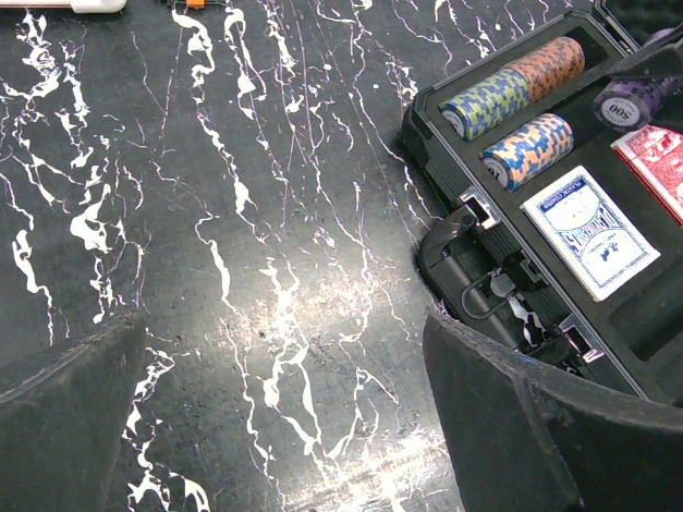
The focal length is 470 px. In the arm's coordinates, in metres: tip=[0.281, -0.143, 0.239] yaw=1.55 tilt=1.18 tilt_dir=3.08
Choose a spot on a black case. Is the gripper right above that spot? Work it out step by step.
Black case: pixel (662, 342)
Where the gripper would land: (253, 374)
Error right in the picture: about 0.312 m
Error up in the picture: about 0.024 m
Picture right, in the arm's axes = (cos(yaw), sin(yaw)) = (cos(1.55), sin(1.55)) = (0.021, 1.000)
Picture up, in the arm's axes = (-sin(yaw), cos(yaw)) = (-1.000, 0.021)
Move = error right * picture right + error up * picture up = 0.312 * (0.021, 1.000) + 0.024 * (-1.000, 0.021) = (-0.017, 0.313) m
Target = tip + move = (0.281, -0.143) + (-0.017, 0.313) = (0.264, 0.170) m
Length of the move = sqrt((-0.017)^2 + 0.313^2) = 0.313 m
Lined up (within 0.02 m)? 0.313 >= 0.02, so no
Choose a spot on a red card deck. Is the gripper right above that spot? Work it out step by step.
Red card deck: pixel (678, 171)
Where the gripper would land: (253, 374)
Error right in the picture: about 0.339 m
Error up in the picture: about 0.161 m
Picture right, in the arm's axes = (cos(yaw), sin(yaw)) = (cos(1.55), sin(1.55)) = (0.021, 1.000)
Picture up, in the arm's axes = (-sin(yaw), cos(yaw)) = (-1.000, 0.021)
Move = error right * picture right + error up * picture up = 0.339 * (0.021, 1.000) + 0.161 * (-1.000, 0.021) = (-0.154, 0.342) m
Target = tip + move = (0.281, -0.143) + (-0.154, 0.342) = (0.127, 0.199) m
Length of the move = sqrt((-0.154)^2 + 0.342^2) = 0.375 m
Lined up (within 0.02 m)? 0.375 >= 0.02, so no
